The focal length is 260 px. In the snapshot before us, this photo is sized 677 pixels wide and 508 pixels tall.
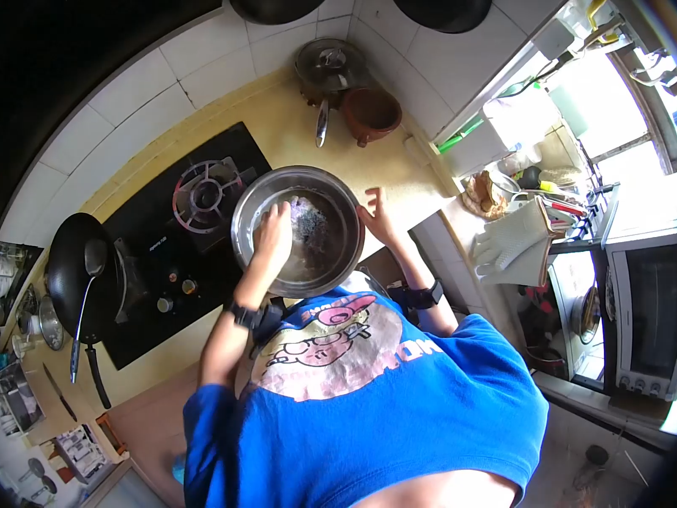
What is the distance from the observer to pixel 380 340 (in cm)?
28.2

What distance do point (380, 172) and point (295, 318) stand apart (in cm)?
46.8

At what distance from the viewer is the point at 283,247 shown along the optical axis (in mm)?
437

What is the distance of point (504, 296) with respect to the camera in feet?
2.523

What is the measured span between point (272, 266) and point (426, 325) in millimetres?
292

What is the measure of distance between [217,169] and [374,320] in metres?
0.553

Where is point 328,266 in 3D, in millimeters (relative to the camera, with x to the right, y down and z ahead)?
(-23, 29, 598)

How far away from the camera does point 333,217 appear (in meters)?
0.598

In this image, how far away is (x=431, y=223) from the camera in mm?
897

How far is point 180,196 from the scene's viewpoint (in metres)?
0.584

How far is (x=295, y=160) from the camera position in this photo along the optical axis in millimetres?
651

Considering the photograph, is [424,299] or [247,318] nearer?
[247,318]

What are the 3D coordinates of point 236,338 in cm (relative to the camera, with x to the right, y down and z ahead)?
(-15.4, 12.8, 35.9)

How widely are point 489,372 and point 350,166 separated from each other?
596 millimetres

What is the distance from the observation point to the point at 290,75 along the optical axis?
2.105 feet

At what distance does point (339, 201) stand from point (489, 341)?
44.6 cm

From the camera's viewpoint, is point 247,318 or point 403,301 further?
point 403,301

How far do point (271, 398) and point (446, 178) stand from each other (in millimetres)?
703

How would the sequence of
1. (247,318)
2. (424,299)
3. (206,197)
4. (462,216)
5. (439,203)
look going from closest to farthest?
1. (247,318)
2. (424,299)
3. (206,197)
4. (439,203)
5. (462,216)

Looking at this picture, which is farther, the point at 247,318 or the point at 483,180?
the point at 483,180

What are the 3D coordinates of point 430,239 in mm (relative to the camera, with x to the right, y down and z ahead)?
(360, -56, 975)

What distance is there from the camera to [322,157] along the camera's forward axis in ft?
2.192

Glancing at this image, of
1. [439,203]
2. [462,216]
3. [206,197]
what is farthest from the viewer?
[462,216]
